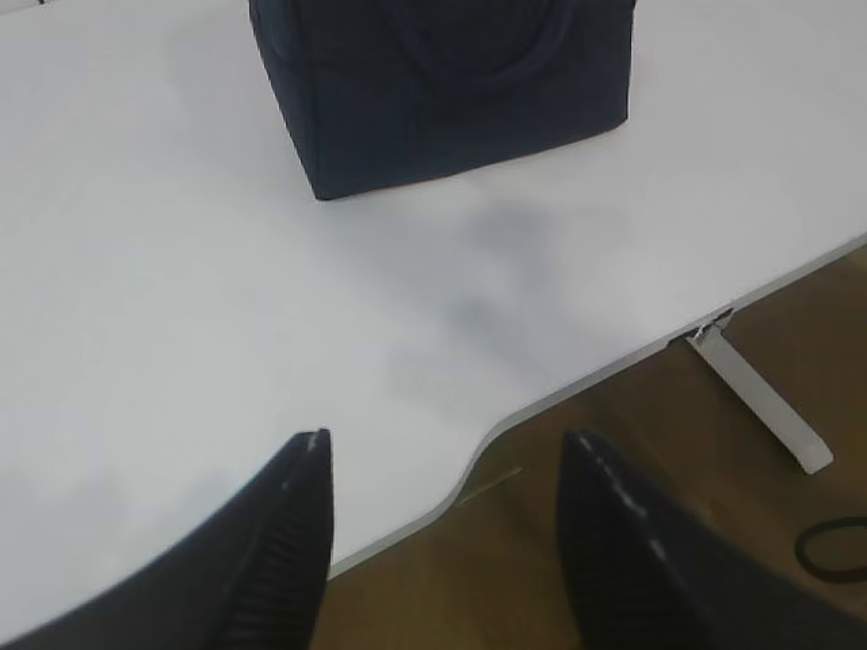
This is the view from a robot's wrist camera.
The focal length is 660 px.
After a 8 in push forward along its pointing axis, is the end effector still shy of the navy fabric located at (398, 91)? yes
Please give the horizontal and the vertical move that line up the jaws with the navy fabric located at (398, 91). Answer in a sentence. The sideways and vertical offset from the gripper's axis to the navy fabric located at (398, 91) is 1.1 in to the left and 2.1 in up.
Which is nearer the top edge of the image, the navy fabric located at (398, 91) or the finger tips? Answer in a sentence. The navy fabric located at (398, 91) is closer to the top edge than the finger tips.
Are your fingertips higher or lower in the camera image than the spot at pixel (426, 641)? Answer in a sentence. In the camera image, the fingertips appear higher than the spot at pixel (426, 641).
